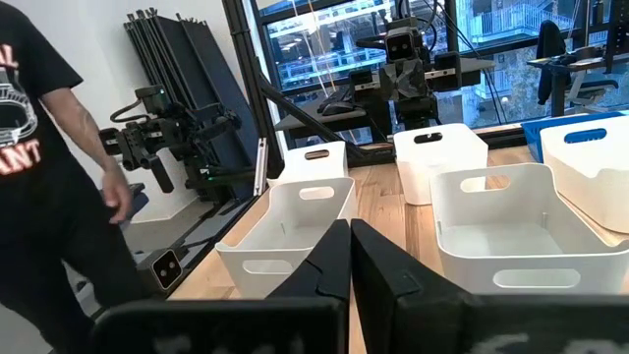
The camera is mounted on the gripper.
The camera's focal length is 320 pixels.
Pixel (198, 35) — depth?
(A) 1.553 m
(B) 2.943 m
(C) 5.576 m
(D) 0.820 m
(B)
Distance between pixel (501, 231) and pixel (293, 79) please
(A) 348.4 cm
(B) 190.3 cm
(A)
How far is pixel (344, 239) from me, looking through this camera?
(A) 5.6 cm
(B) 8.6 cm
(B)
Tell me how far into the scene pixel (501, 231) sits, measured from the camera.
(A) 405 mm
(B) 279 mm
(A)
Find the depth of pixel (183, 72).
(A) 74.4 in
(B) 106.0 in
(B)
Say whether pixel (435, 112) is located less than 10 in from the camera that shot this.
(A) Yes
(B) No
(B)
